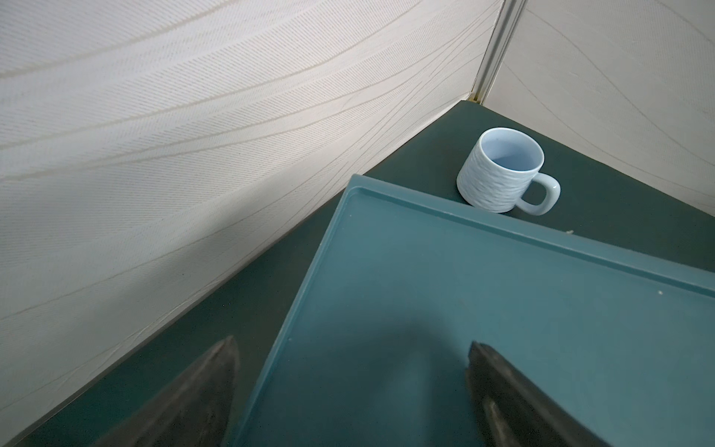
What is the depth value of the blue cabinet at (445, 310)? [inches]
Around 4.4 inches.

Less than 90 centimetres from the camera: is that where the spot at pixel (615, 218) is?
Yes.

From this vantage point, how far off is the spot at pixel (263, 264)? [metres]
It's roughly 0.357 metres from the lens.

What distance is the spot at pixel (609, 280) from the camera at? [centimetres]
11.6 centimetres from the camera.

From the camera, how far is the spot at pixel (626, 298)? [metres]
It's 0.112 metres away.

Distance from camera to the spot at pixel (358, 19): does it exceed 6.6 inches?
Yes.

